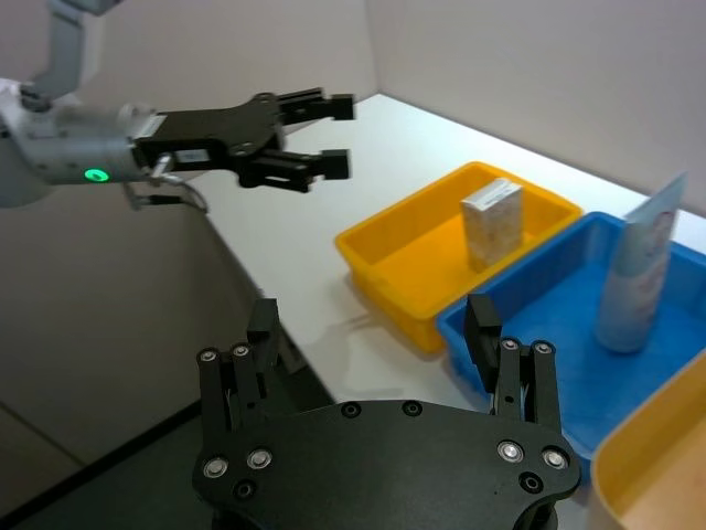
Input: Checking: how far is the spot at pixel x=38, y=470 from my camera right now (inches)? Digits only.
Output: 43.9
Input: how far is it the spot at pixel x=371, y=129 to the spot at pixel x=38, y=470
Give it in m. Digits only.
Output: 1.204
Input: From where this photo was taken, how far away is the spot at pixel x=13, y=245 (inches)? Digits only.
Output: 32.3
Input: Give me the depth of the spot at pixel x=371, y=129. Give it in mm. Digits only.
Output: 920
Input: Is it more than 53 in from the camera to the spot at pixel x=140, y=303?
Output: No
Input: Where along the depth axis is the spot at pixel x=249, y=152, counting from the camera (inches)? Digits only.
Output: 12.3
